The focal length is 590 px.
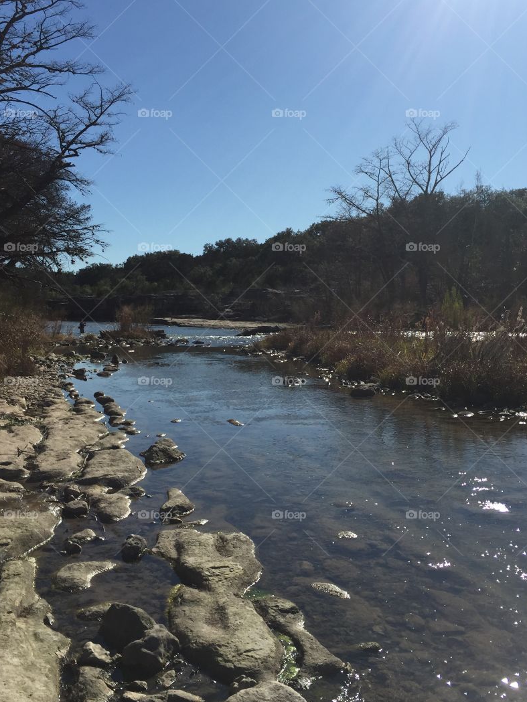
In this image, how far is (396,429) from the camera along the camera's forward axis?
8.47 metres

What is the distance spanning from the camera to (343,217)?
115ft

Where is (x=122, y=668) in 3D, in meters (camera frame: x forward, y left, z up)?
(2.81, 0.66, -1.49)

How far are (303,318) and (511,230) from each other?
774 inches

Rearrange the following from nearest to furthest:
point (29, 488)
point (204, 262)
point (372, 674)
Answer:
point (372, 674), point (29, 488), point (204, 262)

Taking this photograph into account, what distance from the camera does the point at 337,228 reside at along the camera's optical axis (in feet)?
119

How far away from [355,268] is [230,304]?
15896mm

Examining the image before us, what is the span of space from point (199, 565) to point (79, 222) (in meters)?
17.1

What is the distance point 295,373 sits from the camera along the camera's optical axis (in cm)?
1535

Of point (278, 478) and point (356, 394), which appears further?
point (356, 394)

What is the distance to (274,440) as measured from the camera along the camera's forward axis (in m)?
7.72

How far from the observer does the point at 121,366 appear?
16753 mm

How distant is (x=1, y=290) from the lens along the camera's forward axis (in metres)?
19.6

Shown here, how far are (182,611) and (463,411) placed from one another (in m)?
7.47

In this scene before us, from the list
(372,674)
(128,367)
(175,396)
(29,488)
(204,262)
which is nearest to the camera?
(372,674)

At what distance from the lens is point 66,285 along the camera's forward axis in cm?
2864

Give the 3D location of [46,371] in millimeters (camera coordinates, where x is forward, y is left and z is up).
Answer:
(13561, 4932, -468)

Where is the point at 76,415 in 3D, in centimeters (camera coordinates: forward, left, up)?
(856, 268, -93)

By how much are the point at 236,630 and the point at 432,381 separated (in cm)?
873

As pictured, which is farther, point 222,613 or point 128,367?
point 128,367

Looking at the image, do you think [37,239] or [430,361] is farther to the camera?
[37,239]

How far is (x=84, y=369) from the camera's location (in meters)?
15.4

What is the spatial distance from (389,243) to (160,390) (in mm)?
24956
